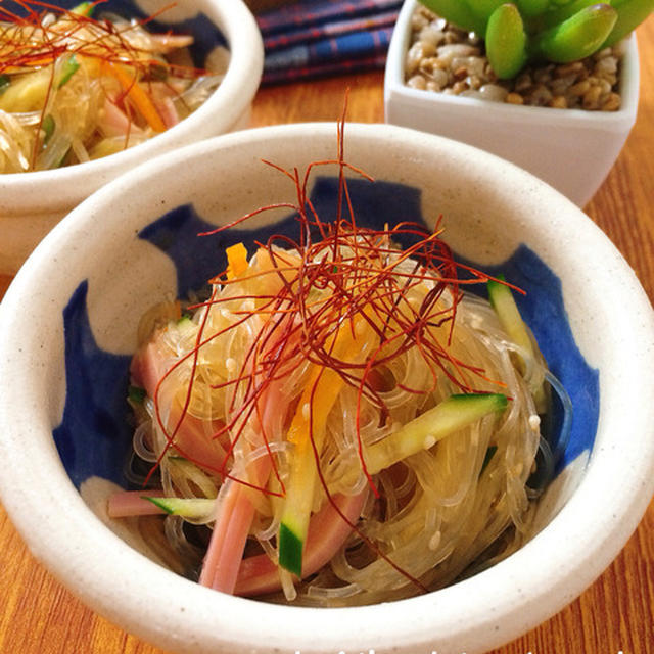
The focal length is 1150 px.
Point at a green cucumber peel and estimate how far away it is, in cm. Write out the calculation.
Position in the image: (432, 427)
Opposite edges: (365, 462), (502, 393)
Span in pixels = sqrt((502 - 365)^2 + (462 - 393)^2) = 153 px
Actual span: about 2.7 cm
Depth = focal length * actual span / span in pixels = 1150 * 2.7 / 153 = 20.3 cm
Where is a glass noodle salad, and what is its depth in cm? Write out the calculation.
Position in the image: (338, 418)
Opposite edges: (133, 461), (550, 375)
Span in pixels = sqrt((550 - 133)^2 + (461 - 375)^2) = 426 px
Actual span: about 7.8 cm
Depth = focal length * actual span / span in pixels = 1150 * 7.8 / 426 = 21.1 cm
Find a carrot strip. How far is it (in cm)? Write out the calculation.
Position in the image: (137, 96)
Opposite edges: (110, 61), (164, 131)
Span in pixels = sqrt((164 - 110)^2 + (131 - 61)^2) = 88 px
Actual span: about 2.2 cm
Depth = focal length * actual span / span in pixels = 1150 * 2.2 / 88 = 28.8 cm
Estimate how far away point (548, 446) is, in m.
0.218
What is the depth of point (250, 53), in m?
0.276
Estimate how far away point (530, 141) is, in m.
0.272
